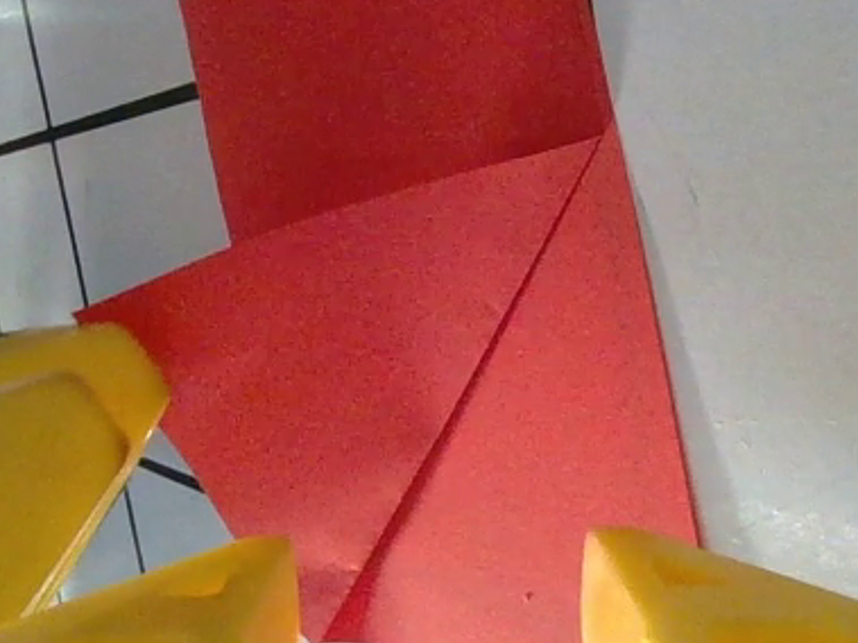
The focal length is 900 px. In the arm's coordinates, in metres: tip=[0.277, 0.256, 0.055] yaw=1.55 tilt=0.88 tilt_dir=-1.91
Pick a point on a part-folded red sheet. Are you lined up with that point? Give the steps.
Part-folded red sheet: pixel (413, 363)
Spot straight below the gripper: (675, 453)
Gap right in the image ≈ -0.049 m
Gap up in the image ≈ 0.001 m
Image right, in the arm's axes = (cos(yaw), sin(yaw)) = (cos(1.55), sin(1.55)) = (0.021, 1.000)
Image up, in the arm's axes = (-sin(yaw), cos(yaw)) = (-1.000, 0.021)
Move = gap right * image right + gap up * image up = -0.049 * (0.021, 1.000) + 0.001 * (-1.000, 0.021) = (-0.002, -0.049) m
Target = tip + move = (0.277, 0.256) + (-0.002, -0.049) = (0.275, 0.207) m
Distance to move = sqrt((-0.002)^2 + (-0.049)^2) = 0.049 m
Lined up (within 0.02 m)? 0.049 >= 0.02, so no
